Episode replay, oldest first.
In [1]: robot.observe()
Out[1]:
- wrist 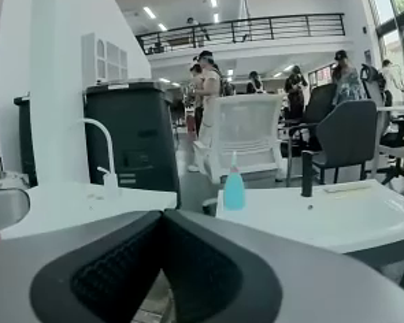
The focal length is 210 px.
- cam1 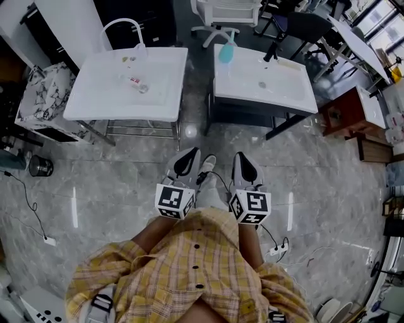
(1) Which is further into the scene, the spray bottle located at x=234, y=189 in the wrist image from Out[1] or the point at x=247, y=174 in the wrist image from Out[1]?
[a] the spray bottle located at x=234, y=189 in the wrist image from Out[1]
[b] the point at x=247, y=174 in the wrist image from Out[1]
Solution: [b]
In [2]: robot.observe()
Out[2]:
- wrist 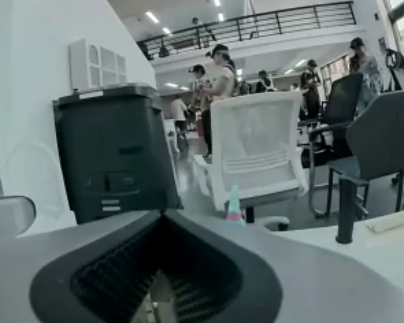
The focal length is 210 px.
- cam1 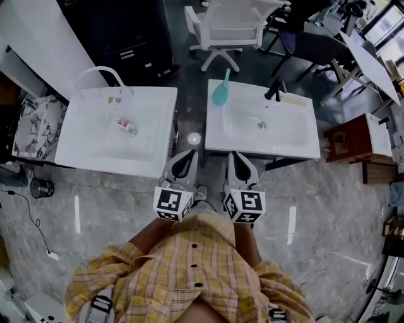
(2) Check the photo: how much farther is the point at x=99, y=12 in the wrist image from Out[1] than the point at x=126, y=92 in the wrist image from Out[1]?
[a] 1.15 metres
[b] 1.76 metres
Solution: [a]
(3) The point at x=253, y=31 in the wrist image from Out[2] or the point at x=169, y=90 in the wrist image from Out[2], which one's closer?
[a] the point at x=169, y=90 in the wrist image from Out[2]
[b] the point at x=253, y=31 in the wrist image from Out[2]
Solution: [b]
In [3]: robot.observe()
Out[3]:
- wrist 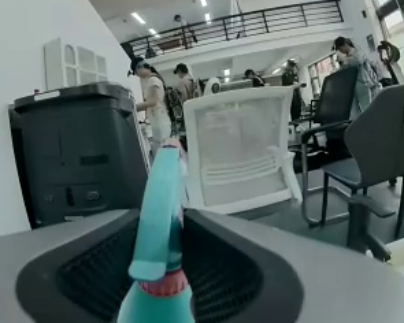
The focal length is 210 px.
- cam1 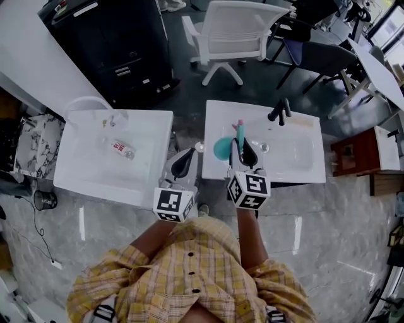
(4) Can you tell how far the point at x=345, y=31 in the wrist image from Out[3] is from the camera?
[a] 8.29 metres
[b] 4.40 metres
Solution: [b]
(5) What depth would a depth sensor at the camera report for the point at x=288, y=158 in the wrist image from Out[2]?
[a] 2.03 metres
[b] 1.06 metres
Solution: [b]
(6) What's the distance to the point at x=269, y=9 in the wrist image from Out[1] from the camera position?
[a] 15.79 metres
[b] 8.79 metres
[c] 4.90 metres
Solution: [c]
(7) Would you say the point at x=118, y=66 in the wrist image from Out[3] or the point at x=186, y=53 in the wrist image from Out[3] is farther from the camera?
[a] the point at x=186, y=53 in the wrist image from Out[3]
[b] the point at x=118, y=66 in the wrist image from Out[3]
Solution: [a]
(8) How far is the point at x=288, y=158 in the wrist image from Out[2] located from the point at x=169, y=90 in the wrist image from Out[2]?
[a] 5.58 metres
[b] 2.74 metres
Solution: [a]
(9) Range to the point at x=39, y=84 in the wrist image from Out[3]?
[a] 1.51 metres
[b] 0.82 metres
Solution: [a]
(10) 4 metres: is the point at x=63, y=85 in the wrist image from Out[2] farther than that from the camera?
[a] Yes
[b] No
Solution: [b]
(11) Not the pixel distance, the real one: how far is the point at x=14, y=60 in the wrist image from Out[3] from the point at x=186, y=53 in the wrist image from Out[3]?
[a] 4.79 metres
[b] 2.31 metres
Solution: [a]
